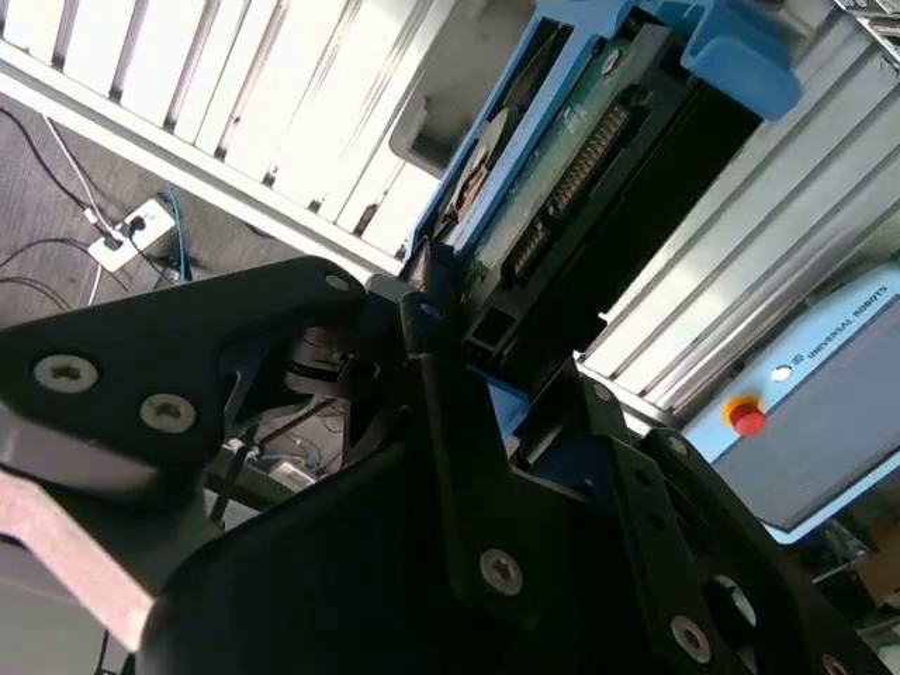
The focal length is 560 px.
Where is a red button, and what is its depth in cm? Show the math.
Pixel: (748, 421)
Endpoints: (736, 406), (759, 433)
Apparent size = sqrt((759 - 736)**2 + (433 - 406)**2) = 35 px
True size ~ 3.2 cm
Distance = focal length * true size / apparent size = 560 * 3.2 / 35 = 51.2 cm
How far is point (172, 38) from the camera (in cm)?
38.3
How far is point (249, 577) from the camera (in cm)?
5.8
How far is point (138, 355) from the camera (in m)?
0.073
